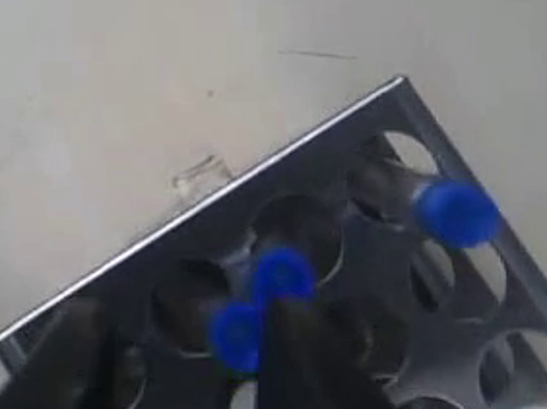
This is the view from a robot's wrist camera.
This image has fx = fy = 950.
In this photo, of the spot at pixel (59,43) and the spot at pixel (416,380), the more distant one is the spot at pixel (59,43).
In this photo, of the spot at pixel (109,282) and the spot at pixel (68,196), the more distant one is the spot at pixel (68,196).
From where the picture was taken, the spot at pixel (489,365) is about 22 cm away.
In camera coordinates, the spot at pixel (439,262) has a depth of 22 cm.
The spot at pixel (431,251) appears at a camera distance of 22 cm.
